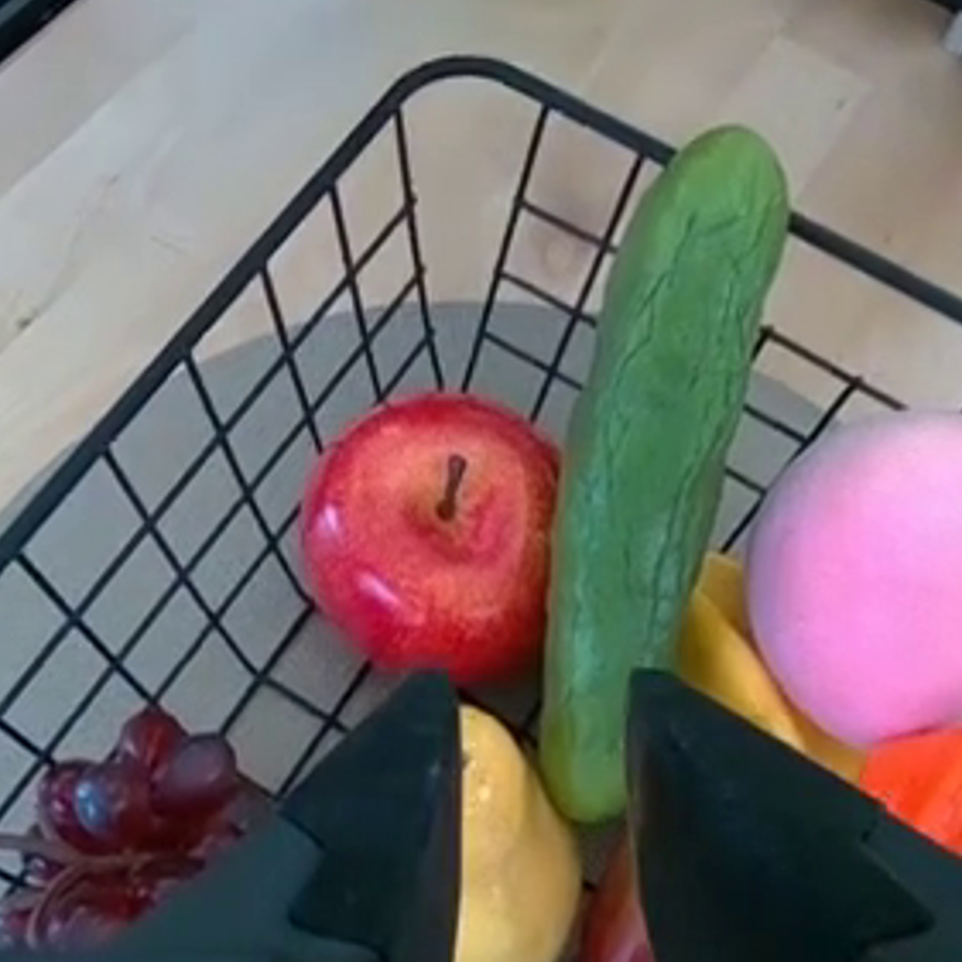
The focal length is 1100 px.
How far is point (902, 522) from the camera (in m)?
0.24
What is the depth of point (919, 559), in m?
0.24
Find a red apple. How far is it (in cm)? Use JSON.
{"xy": [433, 484], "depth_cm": 29.2}
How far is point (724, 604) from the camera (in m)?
0.29
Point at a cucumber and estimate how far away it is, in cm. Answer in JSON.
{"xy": [706, 227], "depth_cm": 24.3}
